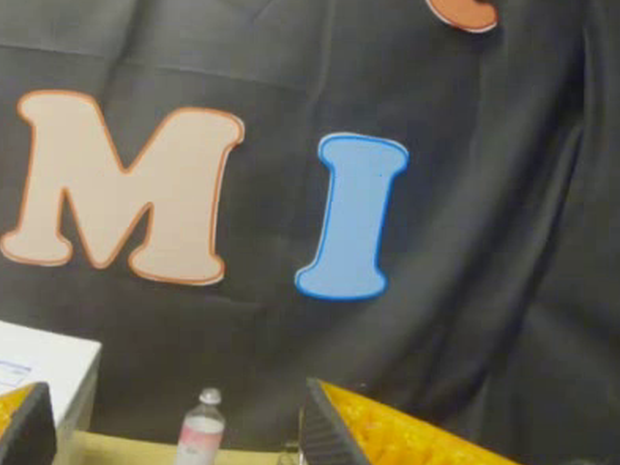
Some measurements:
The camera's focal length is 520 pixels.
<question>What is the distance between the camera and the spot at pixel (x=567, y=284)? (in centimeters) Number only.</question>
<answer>86.4</answer>
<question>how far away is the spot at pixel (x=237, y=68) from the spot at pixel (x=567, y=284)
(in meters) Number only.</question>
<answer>0.745</answer>
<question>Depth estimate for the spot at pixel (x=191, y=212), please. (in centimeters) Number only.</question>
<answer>80.0</answer>
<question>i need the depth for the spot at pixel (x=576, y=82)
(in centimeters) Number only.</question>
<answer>92.3</answer>
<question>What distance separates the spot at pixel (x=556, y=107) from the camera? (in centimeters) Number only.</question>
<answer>91.0</answer>
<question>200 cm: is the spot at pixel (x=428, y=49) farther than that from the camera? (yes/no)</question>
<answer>No</answer>
